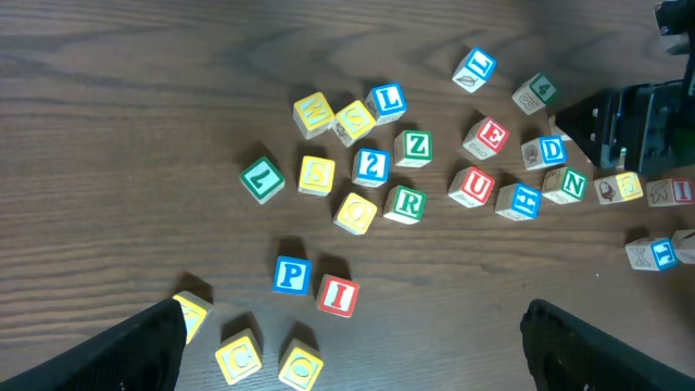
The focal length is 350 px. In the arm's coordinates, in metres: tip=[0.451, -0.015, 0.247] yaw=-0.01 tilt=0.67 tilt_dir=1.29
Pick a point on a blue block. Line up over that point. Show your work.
Blue block: pixel (293, 267)
Going straight down, the gripper lands at: (295, 281)
Error right in the picture ≈ -0.003 m
Error up in the picture ≈ 0.011 m
Picture right, in the arm's axes = (cos(yaw), sin(yaw)) = (cos(-0.01), sin(-0.01)) = (1.000, -0.010)
Picture up, in the arm's axes = (-sin(yaw), cos(yaw)) = (0.010, 1.000)
Move = error right × picture right + error up × picture up = -0.003 × (1.000, -0.010) + 0.011 × (0.010, 1.000) = (-0.003, 0.011) m
Goal = tip + move = (0.451, -0.015) + (-0.003, 0.011) = (0.448, -0.004) m
Distance to move = √((-0.003)² + 0.011²) = 0.011 m
Lined up before the move (within 0.02 m)? 0.011 < 0.02, so yes
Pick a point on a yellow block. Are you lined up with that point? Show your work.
Yellow block: pixel (237, 356)
Going straight down, the gripper lands at: (295, 281)
Error right in the picture ≈ -0.046 m
Error up in the picture ≈ -0.061 m
Picture right, in the arm's axes = (cos(yaw), sin(yaw)) = (cos(-0.01), sin(-0.01)) = (1.000, -0.010)
Picture up, in the arm's axes = (-sin(yaw), cos(yaw)) = (0.010, 1.000)
Move = error right × picture right + error up × picture up = -0.046 × (1.000, -0.010) + (-0.061) × (0.010, 1.000) = (-0.047, -0.061) m
Goal = tip + move = (0.451, -0.015) + (-0.047, -0.061) = (0.404, -0.076) m
Distance to move = √((-0.047)² + (-0.061)²) = 0.077 m
Lined up (within 0.02 m)? 0.077 ≥ 0.02, so no
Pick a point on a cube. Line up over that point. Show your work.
Cube: pixel (474, 71)
Going straight down, the gripper lands at: (295, 281)
Error right in the picture ≈ 0.181 m
Error up in the picture ≈ 0.220 m
Picture right, in the arm's axes = (cos(yaw), sin(yaw)) = (cos(-0.01), sin(-0.01)) = (1.000, -0.010)
Picture up, in the arm's axes = (-sin(yaw), cos(yaw)) = (0.010, 1.000)
Move = error right × picture right + error up × picture up = 0.181 × (1.000, -0.010) + 0.220 × (0.010, 1.000) = (0.183, 0.218) m
Goal = tip + move = (0.451, -0.015) + (0.183, 0.218) = (0.634, 0.203) m
Distance to move = √(0.183² + 0.218²) = 0.285 m
Lined up before the move (within 0.02 m)? 0.285 ≥ 0.02, so no
